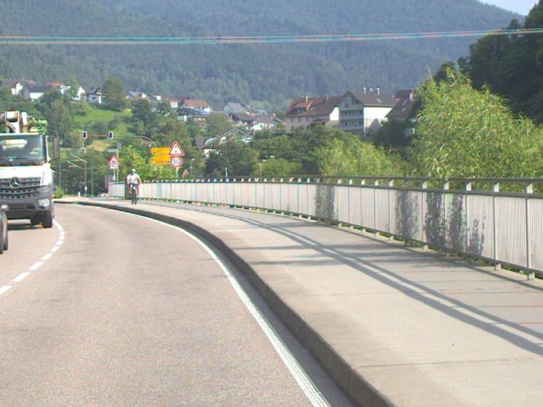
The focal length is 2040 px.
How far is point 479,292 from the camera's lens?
22.1m

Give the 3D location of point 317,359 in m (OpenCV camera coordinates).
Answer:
(0.39, 1.29, 17.02)

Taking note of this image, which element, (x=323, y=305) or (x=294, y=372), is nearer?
(x=294, y=372)

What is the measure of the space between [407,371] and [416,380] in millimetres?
556

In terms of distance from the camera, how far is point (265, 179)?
238 feet

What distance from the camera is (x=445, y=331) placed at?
17.1 m

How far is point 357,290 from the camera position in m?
23.0

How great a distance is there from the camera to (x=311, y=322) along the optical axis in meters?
19.8

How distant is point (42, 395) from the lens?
1431 cm

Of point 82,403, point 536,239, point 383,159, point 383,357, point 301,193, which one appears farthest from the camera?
point 301,193

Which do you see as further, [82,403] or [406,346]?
[406,346]

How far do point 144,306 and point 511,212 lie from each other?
539 cm

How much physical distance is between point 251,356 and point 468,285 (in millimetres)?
6239

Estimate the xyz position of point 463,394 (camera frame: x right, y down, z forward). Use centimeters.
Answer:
(116, 116, 1247)

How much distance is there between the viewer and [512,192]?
86.9 ft

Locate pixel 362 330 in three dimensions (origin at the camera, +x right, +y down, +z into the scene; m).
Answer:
(0.78, 1.07, 17.46)

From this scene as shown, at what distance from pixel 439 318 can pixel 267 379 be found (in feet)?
11.8

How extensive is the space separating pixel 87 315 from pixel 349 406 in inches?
372

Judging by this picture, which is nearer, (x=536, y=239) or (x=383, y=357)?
(x=383, y=357)

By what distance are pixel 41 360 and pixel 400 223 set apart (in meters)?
23.3

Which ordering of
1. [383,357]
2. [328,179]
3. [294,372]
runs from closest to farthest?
[383,357] → [294,372] → [328,179]

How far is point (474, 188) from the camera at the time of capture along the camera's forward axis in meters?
30.1

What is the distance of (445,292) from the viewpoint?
2216cm
